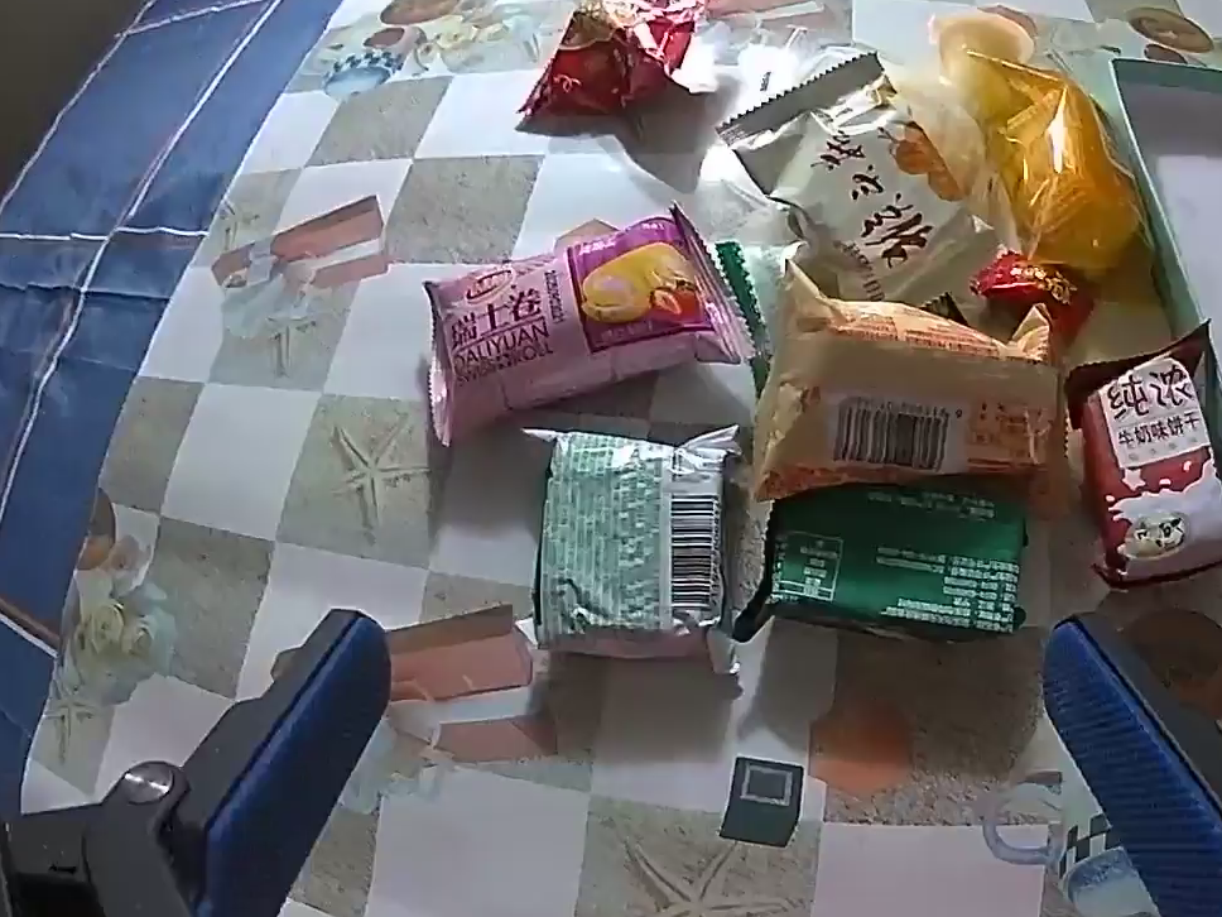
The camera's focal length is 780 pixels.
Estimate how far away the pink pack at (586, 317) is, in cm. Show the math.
True size ~ 10.1 cm
Edge pixels: (433, 360), (721, 280)
Size in pixels = sqrt((721 - 433)**2 + (360 - 280)**2) = 299 px
Distance from the camera = focal length * true size / size in pixels = 780 * 10.1 / 299 = 26.3 cm
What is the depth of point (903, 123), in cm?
24.4
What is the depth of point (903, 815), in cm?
19.3
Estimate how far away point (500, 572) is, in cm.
24.0
